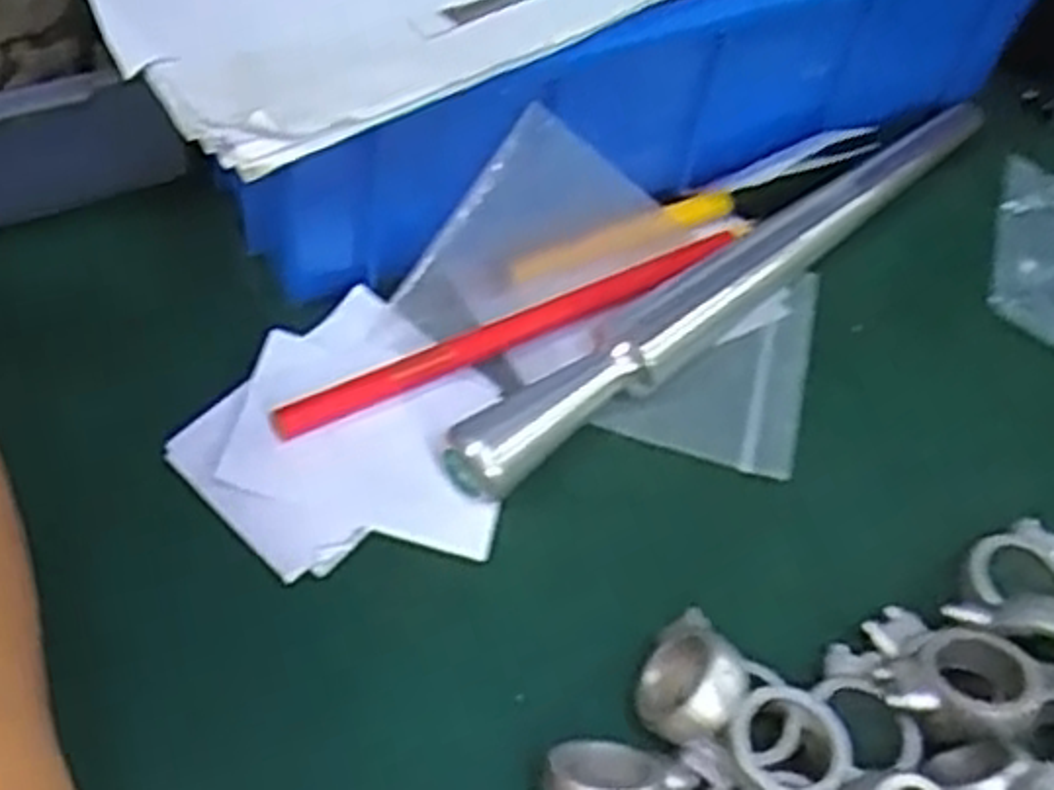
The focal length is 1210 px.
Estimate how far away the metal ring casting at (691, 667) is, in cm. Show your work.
Opposite edges: (722, 635), (656, 734)
True span ≈ 2.8 cm
Span in pixels = sqrt((722 - 656)^2 + (734 - 635)^2) = 119 px
Distance from the camera = focal length * true span / span in pixels = 1210 * 2.8 / 119 = 28.5 cm
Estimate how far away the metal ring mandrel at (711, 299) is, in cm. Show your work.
Opposite edges: (452, 478), (981, 121)
True span ≈ 19.2 cm
Span in pixels = sqrt((981 - 452)^2 + (478 - 121)^2) = 638 px
Distance from the camera = focal length * true span / span in pixels = 1210 * 19.2 / 638 = 36.4 cm
